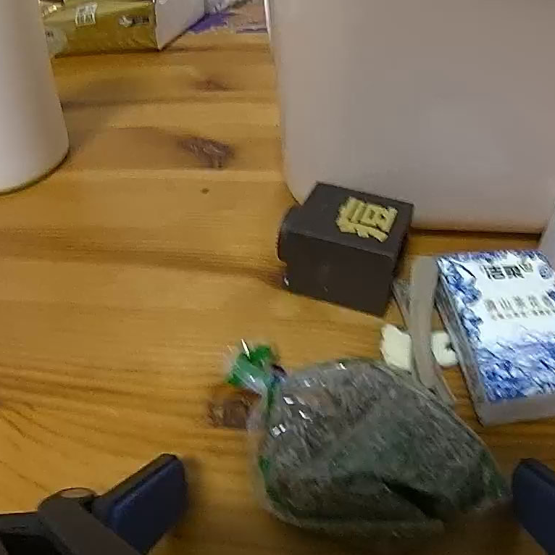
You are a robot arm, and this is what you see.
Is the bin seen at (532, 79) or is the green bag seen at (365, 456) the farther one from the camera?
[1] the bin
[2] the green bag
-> 1
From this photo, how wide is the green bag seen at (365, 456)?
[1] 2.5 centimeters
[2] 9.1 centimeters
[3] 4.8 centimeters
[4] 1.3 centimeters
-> 3
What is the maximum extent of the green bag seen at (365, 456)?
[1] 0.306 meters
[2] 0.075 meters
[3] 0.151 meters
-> 2
